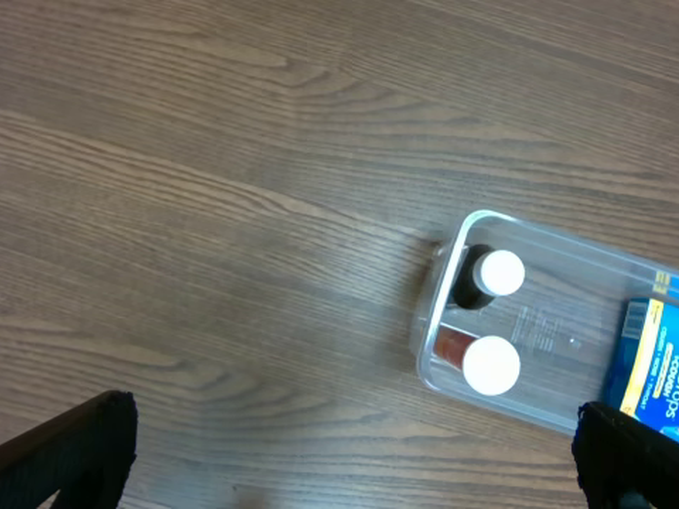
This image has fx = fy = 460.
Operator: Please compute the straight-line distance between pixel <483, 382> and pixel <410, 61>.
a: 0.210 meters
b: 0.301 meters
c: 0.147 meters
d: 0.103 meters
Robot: b
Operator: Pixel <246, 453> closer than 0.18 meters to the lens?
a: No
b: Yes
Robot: a
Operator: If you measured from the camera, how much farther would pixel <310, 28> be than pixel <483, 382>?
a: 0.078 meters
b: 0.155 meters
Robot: b
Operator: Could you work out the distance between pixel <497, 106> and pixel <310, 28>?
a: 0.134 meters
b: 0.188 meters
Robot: b
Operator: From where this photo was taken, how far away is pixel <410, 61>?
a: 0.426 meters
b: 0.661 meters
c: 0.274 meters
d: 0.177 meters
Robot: a
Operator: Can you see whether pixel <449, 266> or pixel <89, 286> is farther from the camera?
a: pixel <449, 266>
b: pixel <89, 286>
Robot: b
